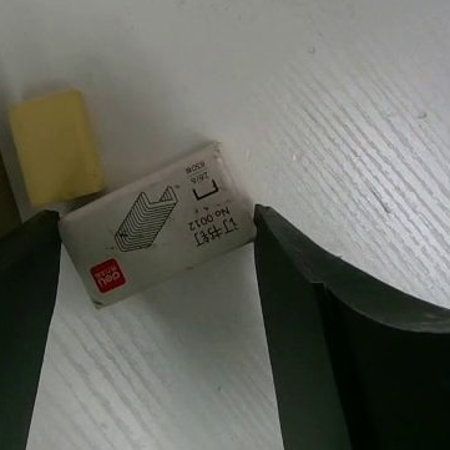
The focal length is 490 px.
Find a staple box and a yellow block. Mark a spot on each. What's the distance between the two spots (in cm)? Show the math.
Staple box: at (167, 227), depth: about 14.2 cm
Yellow block: at (59, 146), depth: about 14.9 cm
Difference across the image: about 4.0 cm
Depth difference = 14.9 - 14.2 = 0.7 cm
Straight-line distance = sqrt(difference across the image^2 + depth difference^2) = sqrt(4.0^2 + 0.7^2) = 4.1 cm
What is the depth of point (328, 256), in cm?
10.2
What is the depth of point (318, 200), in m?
0.157
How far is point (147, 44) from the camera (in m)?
0.158
